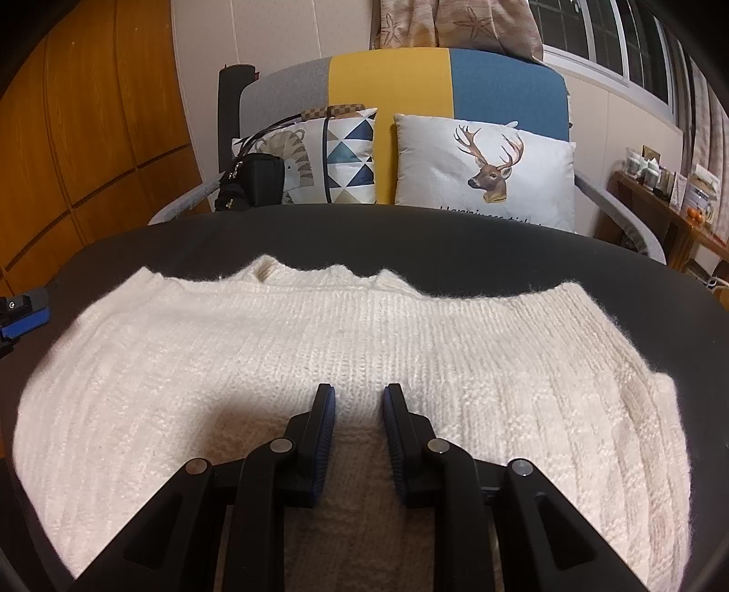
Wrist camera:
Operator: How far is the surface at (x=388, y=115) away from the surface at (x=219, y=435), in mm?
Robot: 847 millimeters
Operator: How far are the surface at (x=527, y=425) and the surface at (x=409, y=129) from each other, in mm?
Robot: 732 millimeters
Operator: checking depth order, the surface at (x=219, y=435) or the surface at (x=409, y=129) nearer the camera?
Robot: The surface at (x=219, y=435)
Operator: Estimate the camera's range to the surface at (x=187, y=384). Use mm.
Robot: 140 millimeters
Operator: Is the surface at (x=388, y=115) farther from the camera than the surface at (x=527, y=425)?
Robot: Yes
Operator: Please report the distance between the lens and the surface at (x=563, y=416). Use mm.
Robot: 111 millimeters
